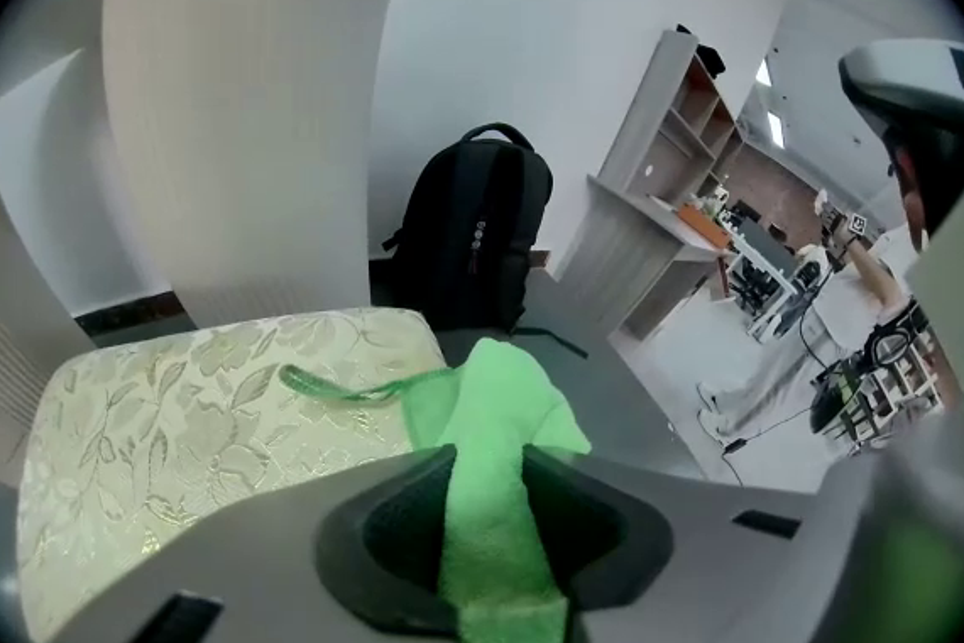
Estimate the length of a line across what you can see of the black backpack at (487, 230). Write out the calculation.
True size ≈ 28.2 cm
Endpoints: (406, 211), (533, 242)
Size in the image = √((533 − 406)² + (242 − 211)²) = 131 px
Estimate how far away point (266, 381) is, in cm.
10.6
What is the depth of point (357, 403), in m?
0.12
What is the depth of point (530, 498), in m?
0.10
